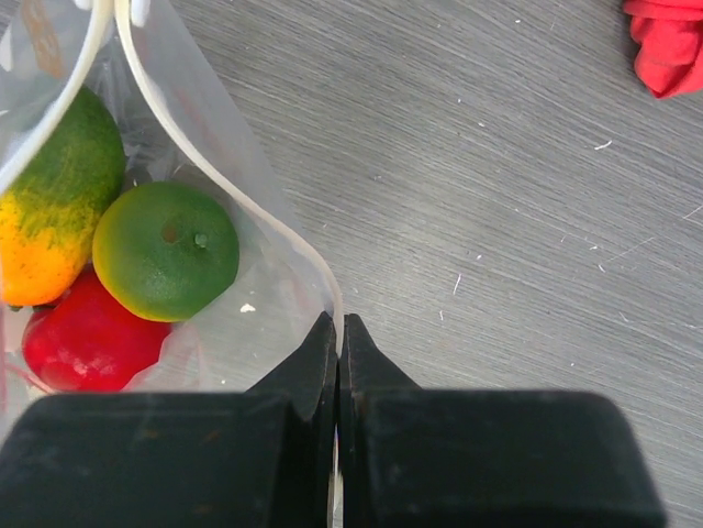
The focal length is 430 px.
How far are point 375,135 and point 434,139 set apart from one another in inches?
1.57

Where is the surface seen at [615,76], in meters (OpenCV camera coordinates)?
(0.179, -0.127, 0.282)

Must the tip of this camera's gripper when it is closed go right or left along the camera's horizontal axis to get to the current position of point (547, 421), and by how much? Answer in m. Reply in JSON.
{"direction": "right", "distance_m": 0.018}

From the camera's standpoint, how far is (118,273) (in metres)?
0.208

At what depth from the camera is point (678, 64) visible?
0.829 ft

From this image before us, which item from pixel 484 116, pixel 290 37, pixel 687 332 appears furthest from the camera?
pixel 687 332

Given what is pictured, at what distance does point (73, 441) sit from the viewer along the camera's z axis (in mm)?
32

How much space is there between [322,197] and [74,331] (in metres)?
0.165

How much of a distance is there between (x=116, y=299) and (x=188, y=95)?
0.132 metres

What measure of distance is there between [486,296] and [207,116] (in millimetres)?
230

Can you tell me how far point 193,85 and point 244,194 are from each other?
0.072 metres

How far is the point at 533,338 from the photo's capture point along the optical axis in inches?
13.22

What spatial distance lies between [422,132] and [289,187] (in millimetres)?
95

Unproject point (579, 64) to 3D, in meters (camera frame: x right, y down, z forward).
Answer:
(0.152, -0.133, 0.278)

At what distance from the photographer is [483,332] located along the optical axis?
0.331m

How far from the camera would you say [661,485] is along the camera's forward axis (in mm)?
390

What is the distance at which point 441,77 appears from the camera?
0.275 metres

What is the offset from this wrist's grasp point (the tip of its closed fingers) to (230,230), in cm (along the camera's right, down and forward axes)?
(-6.2, -3.9, 8.9)

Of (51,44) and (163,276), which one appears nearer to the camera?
(163,276)

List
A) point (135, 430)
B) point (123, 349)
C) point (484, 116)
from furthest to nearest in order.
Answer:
point (484, 116), point (123, 349), point (135, 430)

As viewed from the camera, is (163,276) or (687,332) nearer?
(163,276)

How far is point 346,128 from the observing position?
0.917 feet

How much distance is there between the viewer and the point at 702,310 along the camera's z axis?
0.340 m

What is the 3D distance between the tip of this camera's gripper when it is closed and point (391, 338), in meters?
0.184

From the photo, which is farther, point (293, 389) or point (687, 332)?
point (687, 332)

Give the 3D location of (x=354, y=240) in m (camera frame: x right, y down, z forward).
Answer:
(0.006, -0.020, 0.302)

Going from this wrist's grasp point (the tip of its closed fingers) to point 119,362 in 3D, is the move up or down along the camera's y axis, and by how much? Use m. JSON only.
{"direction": "down", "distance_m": 0.033}
